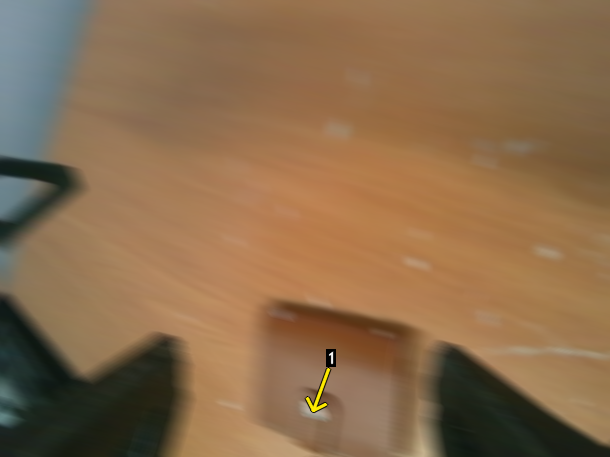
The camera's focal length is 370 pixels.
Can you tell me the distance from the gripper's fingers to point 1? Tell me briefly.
6.2 inches, roughly.

